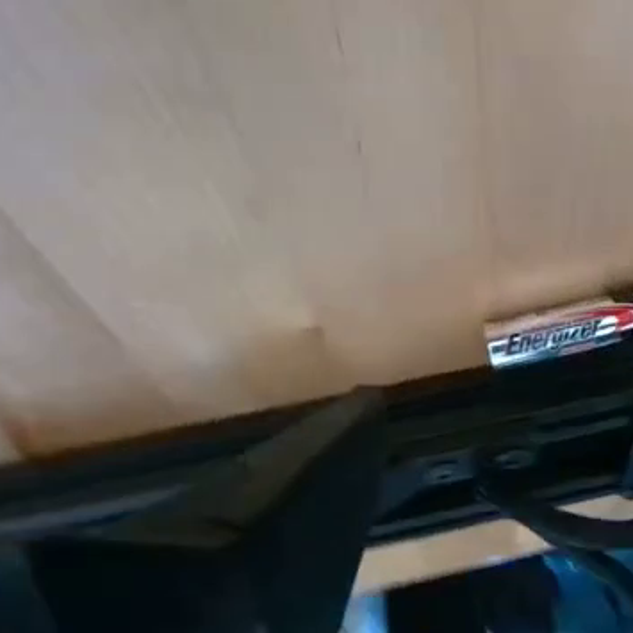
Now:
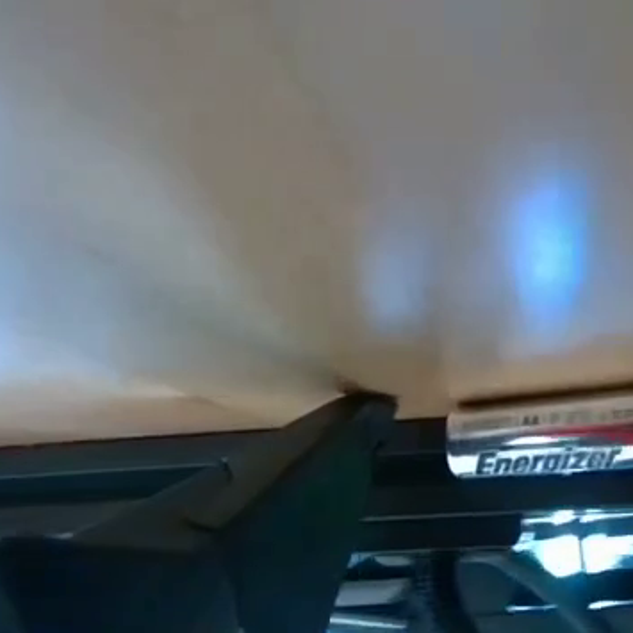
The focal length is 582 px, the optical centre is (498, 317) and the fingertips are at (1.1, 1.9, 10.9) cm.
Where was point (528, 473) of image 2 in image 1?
[542, 352]
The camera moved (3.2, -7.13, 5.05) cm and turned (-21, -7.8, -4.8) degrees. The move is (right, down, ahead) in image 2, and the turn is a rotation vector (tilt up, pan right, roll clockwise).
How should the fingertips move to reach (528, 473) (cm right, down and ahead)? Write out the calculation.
In image 1: (542, 352)
Lens distortion: small
With the camera's turn undone = (542, 352) rotated by (21, 7.8, 4.8) degrees = (634, 139)
Shift in y = 139 − 473 = -334 px
Pixels from centre = 139 − 317 = -178 px
Depth = (focal length × move down − pixels from centre × move ahead) / shift = (582 × (-7.13) − (-178) × 5.05) / (-334) = (-4149.66 − (-898.9)) / (-334) = -3250.76 / (-334) = 9.7 cm
Right of the camera = (x − centre x) × depth / focal length = (528 − 498) × 9.7 / 582 = 0.5 cm
Down from the camera = (y − centre y) × depth / focal length = (473 − 317) × 9.7 / 582 = 2.6 cm
Offset = (right, down, depth) − fingertips = (0.5, 2.6, 9.7) − (1.1, 1.9, 10.9) = (-0.6, 0.7, -1.2) cm
If I closed now, would that point be between the fingertips? yes
